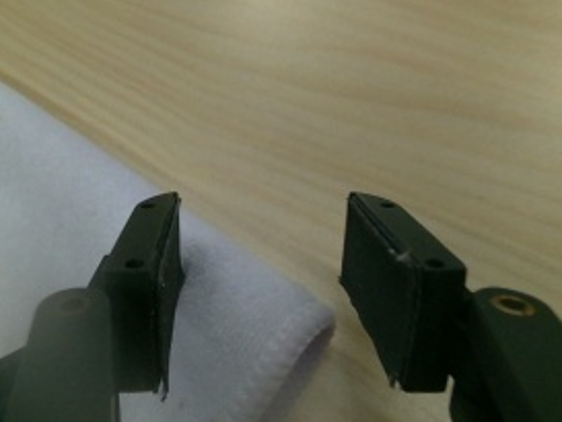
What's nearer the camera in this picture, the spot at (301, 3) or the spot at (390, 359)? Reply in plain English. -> The spot at (390, 359).
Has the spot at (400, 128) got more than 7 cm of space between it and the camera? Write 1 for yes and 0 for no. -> 1
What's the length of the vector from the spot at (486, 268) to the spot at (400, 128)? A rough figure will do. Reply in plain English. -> Around 5 cm, point to point.
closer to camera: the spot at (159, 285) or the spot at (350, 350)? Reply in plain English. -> The spot at (159, 285).
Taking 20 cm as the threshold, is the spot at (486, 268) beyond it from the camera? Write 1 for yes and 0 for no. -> 0
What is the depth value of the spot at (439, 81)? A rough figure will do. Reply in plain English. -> 17 cm or so.
